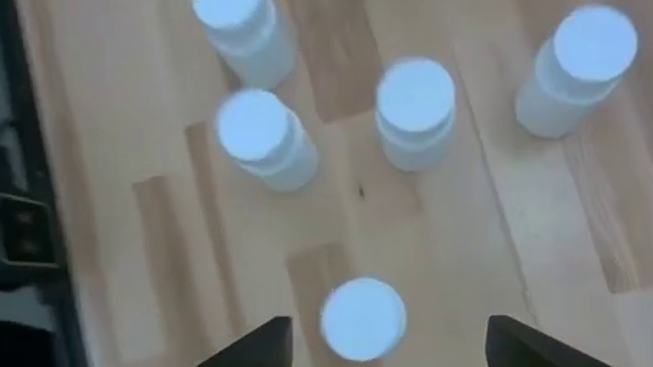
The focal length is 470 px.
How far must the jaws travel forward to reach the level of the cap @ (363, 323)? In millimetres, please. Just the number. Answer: 89
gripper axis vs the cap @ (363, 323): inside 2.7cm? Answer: No.
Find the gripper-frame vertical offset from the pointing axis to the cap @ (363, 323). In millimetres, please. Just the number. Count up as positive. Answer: -46
